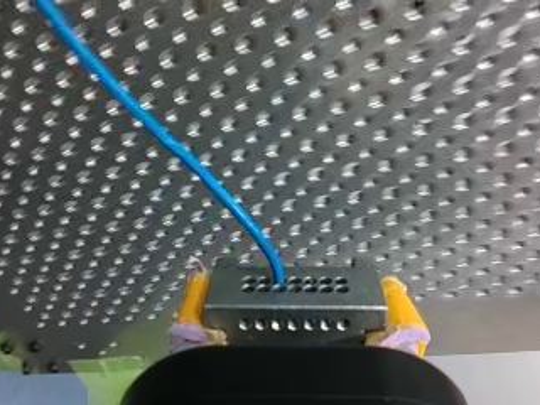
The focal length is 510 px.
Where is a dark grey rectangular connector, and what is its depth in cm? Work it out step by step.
Position in the image: (319, 309)
Endpoints: (206, 302), (383, 302)
Apparent span = 383 − 206 = 177 px
Physical span ≈ 4.0 cm
Distance = focal length × physical span ÷ apparent span = 510 × 4.0 ÷ 177 = 11.5 cm
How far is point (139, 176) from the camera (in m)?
0.306
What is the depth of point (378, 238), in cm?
31.7
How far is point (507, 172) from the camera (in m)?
0.277
